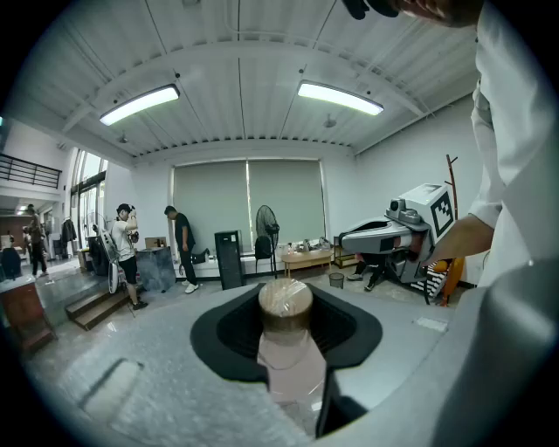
straight-line distance the spot at pixel (x=190, y=264) to the container at (x=286, y=300) - 9.0 feet.
estimated depth of the container at (x=286, y=300) - 0.3 feet.
the spot at pixel (x=317, y=131) depth value - 7.2 feet.
the spot at pixel (x=307, y=277) camera range - 7.8 feet.
